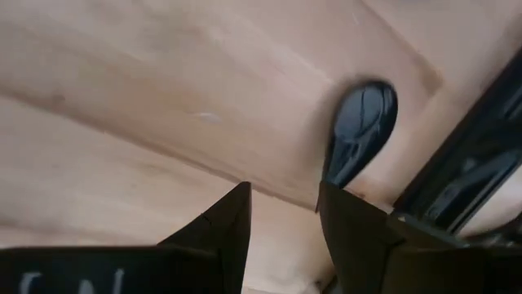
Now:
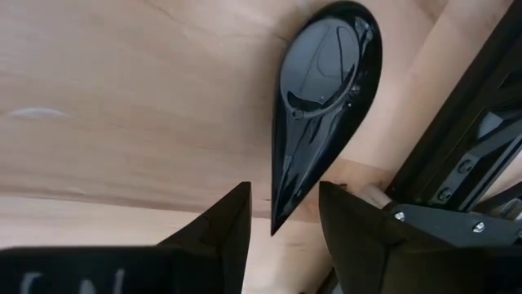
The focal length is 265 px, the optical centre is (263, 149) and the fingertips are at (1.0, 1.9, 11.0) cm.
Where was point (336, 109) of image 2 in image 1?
[365, 139]
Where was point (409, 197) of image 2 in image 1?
[410, 211]
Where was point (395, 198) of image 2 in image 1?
[399, 209]
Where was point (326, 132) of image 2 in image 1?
[357, 153]
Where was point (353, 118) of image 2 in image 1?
[374, 147]
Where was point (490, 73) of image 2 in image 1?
[471, 131]
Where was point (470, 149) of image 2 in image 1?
[453, 180]
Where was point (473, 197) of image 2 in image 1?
[458, 223]
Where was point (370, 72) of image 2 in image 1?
[389, 119]
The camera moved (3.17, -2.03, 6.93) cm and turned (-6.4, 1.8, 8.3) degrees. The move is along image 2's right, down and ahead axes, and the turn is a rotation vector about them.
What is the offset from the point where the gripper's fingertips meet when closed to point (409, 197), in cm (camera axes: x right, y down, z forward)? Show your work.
Match in image 1: (410, 211)
Lens distortion: small
Without the rotation = (410, 211) rotated by (6.4, -1.8, -8.3) degrees = (402, 159)
Parallax in y = 159 - 197 = -38 px
Pixels from centre = 159 - 149 = 10 px
Depth = (focal length × move down - pixels from centre × move ahead) / parallax = (265 × (-2.03) - 10 × 6.93) / (-38) = (-537.95 - 69.3) / (-38) = -607.25 / (-38) = 16.0 cm
Right of the camera = (x - centre x) × depth / focal length = (409 - 263) × 16.0 / 265 = 8.8 cm
Down from the camera = (y - centre y) × depth / focal length = (197 - 149) × 16.0 / 265 = 2.9 cm
Offset = (right, down, depth) - fingertips = (8.8, 2.9, 16.0) - (1.0, 1.9, 11.0) = (7.8, 1.0, 5.0) cm
Would the fingertips close on that exact spot? no
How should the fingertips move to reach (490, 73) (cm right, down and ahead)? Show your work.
Match in image 1: (471, 131)
Lens distortion: small
Without the rotation = (471, 131) rotated by (6.4, -1.8, -8.3) degrees = (455, 72)
Parallax in x = 455 - 490 = -35 px
Pixels from centre = 455 - 263 = 192 px
Depth = (focal length × move right - pixels from centre × move ahead) / parallax = (265 × 3.17 - 192 × 6.93) / (-35) = (840.05 - 1330.56) / (-35) = -490.51 / (-35) = 14.0 cm
Right of the camera ≈ 12.2 cm
Down from the camera ≈ -4.1 cm
Offset = (right, down, depth) - fingertips = (12.2, -4.1, 14.0) - (1.0, 1.9, 11.0) = (11.2, -6.0, 3.0) cm
Would the fingertips close on that exact spot? no
